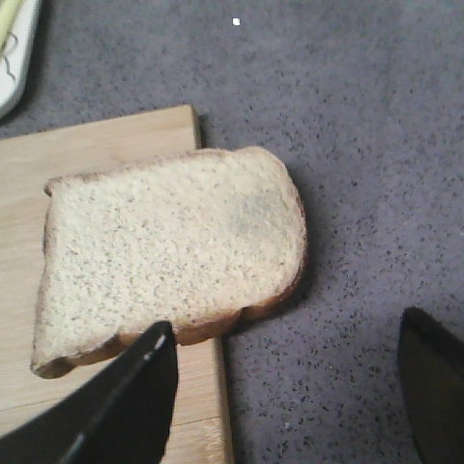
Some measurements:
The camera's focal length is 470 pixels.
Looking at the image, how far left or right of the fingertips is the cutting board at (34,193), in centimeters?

The left/right displacement of the cutting board at (34,193) relative to the tool tip is 15.9 cm left.

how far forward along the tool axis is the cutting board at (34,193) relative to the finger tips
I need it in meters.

Counting only the direction the gripper points, the cutting board at (34,193) is ahead of the jaw tips by 0.186 m.

